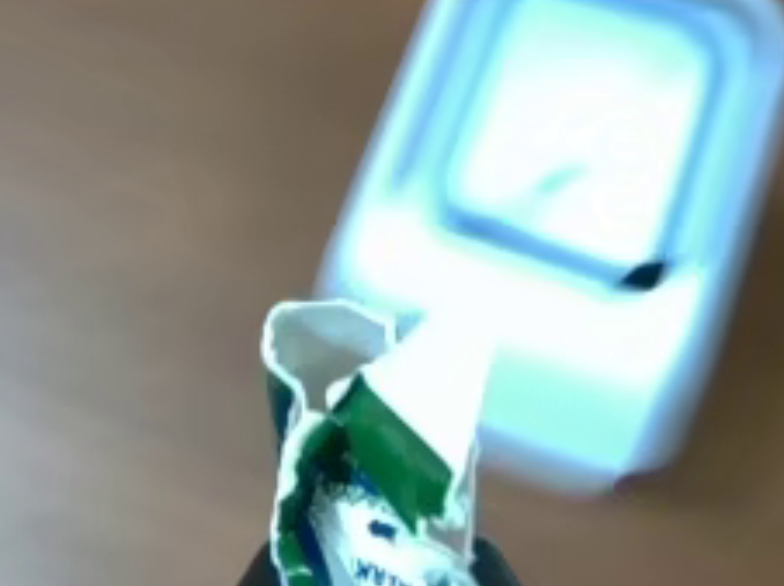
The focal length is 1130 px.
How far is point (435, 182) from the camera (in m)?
0.295
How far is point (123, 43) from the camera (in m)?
0.422
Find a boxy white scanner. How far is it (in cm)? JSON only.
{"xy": [549, 216], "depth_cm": 28.6}
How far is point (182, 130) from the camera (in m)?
0.397
